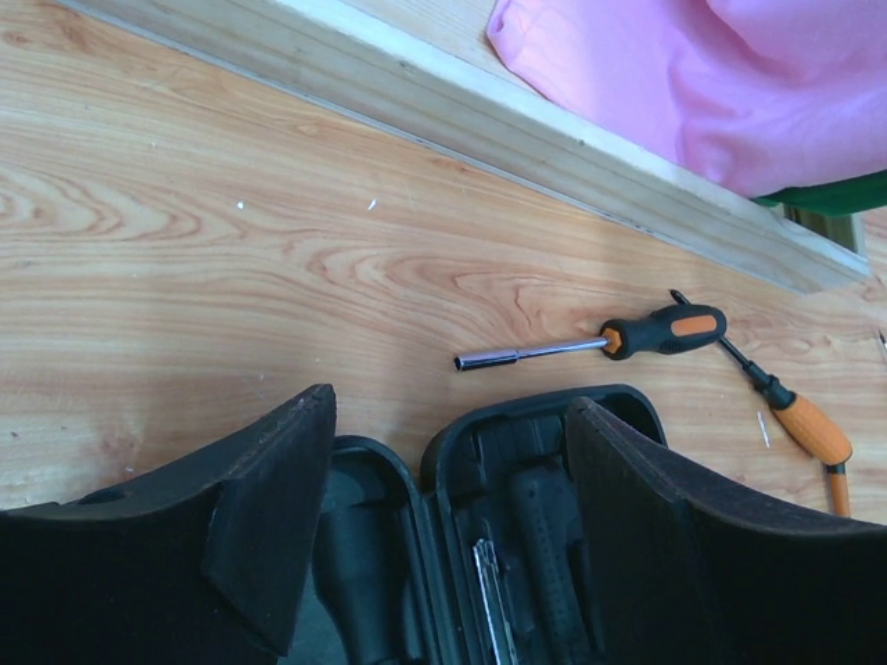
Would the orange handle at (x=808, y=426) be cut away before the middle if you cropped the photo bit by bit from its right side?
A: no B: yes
B
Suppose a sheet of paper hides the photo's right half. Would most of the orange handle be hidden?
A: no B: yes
B
